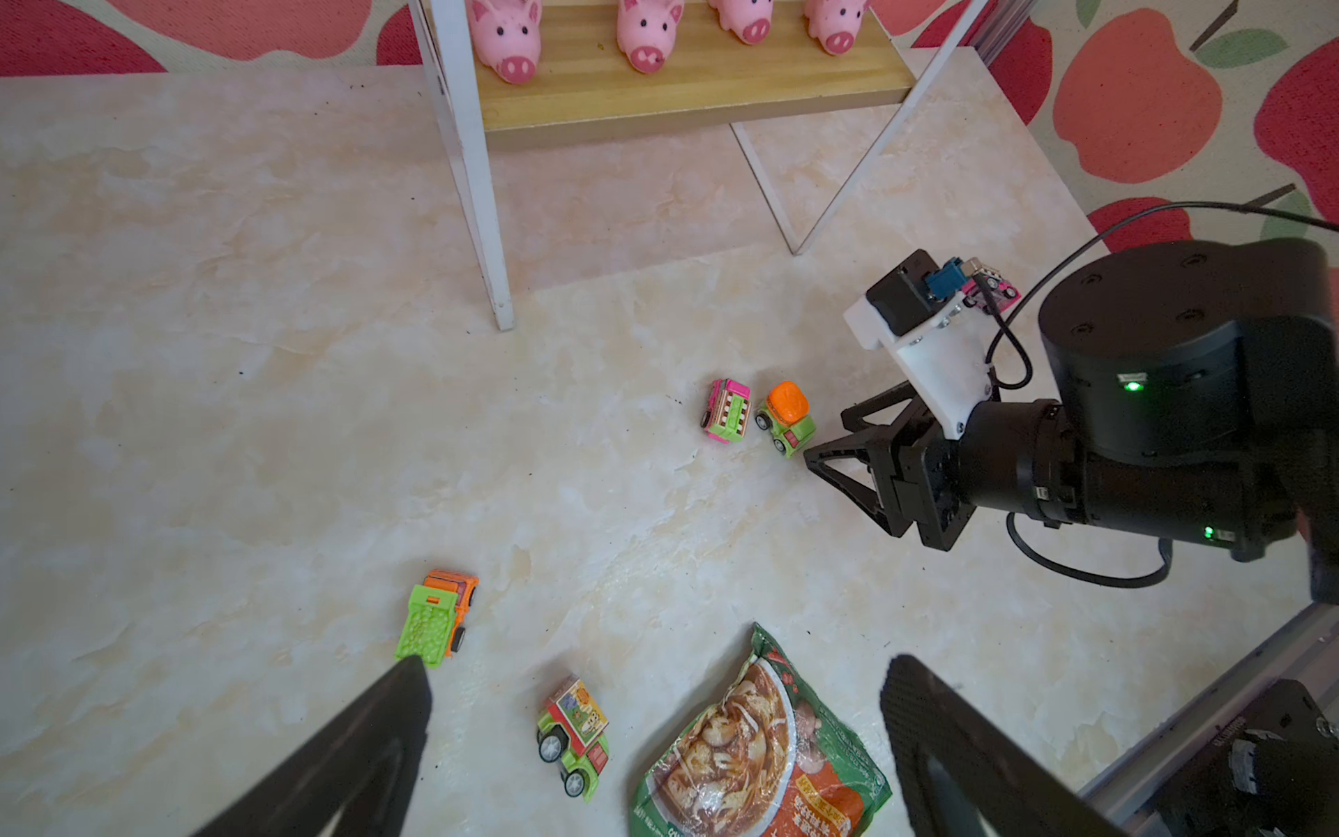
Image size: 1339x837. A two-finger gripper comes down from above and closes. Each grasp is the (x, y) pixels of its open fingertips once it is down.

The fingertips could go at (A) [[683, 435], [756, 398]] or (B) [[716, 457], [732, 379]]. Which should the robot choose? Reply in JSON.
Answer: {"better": "B", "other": "blocked"}

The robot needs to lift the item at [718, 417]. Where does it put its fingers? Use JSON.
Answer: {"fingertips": [[693, 404], [750, 428]]}

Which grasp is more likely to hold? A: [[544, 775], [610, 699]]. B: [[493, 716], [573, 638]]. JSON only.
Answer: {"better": "A", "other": "misses"}

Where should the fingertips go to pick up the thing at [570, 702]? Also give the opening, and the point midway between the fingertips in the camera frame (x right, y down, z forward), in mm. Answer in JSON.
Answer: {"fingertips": [[535, 776], [612, 691]], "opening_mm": 58, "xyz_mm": [-50, 181, 280]}

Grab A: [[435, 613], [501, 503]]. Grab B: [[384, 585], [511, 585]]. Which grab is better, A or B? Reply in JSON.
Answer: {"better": "B", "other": "finger_hits_object"}

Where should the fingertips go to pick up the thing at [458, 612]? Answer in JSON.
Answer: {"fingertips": [[398, 607], [486, 620]]}

